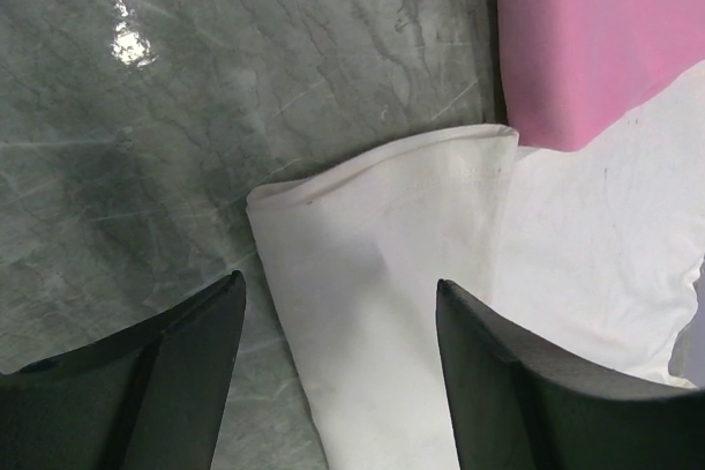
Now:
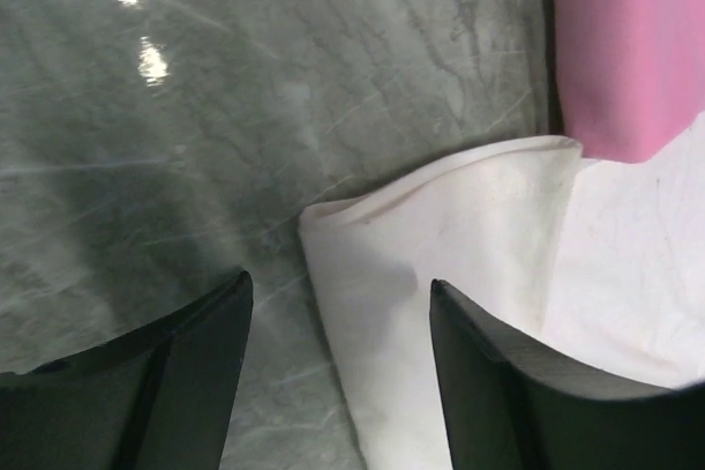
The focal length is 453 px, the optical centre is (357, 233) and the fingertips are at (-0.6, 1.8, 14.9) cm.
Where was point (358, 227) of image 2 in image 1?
[304, 207]
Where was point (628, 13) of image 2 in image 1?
[558, 10]
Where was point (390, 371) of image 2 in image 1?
[338, 345]
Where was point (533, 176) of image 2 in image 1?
[474, 162]
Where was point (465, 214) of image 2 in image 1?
[409, 196]
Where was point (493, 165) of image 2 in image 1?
[436, 151]
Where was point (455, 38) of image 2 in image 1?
[399, 29]
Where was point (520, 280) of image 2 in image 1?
[465, 260]
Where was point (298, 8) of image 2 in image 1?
out of view
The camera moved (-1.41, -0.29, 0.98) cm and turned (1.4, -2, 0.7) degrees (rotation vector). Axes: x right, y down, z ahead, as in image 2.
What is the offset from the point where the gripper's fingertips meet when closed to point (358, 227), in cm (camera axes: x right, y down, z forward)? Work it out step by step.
Match in image 1: (304, 207)
Lens distortion: small
Corrected for the turn = (304, 207) rotated by (-1.4, 2, -0.7) degrees = (320, 219)
Parallax in x = 320 - 358 = -38 px
Pixels from centre = 320 - 357 = -37 px
Depth = (focal length · move right - pixels from centre · move ahead) / parallax = (453 · (-1.41) - (-37) · 0.98) / (-38) = (-638.73 - (-36.26)) / (-38) = -602.47 / (-38) = 15.9 cm
Right of the camera = (x - centre x) · depth / focal length = (358 - 357) · 15.9 / 453 = 0.0 cm
Down from the camera = (y - centre y) · depth / focal length = (227 - 233) · 15.9 / 453 = -0.2 cm
Offset = (right, down, depth) - fingertips = (0.0, -0.2, 15.9) - (-0.6, 1.8, 14.9) = (0.6, -2.0, 1.0) cm
Is that point where the fingertips would close? no
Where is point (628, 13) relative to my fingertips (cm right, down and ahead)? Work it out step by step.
Match in image 1: (558, 10)
Lens distortion: small
Corrected for the turn = (558, 10) rotated by (-1.4, 2, -0.7) degrees = (572, 18)
Parallax in x = 572 - 628 = -56 px
Pixels from centre = 572 - 357 = 215 px
Depth = (focal length · move right - pixels from centre · move ahead) / parallax = (453 · (-1.41) - 215 · 0.98) / (-56) = (-638.73 - 210.7) / (-56) = -849.43 / (-56) = 15.2 cm
Right of the camera ≈ 9.2 cm
Down from the camera ≈ -7.5 cm
Offset = (right, down, depth) - fingertips = (9.2, -7.5, 15.2) - (-0.6, 1.8, 14.9) = (9.8, -9.3, 0.3) cm
Is that point where the fingertips would close? no
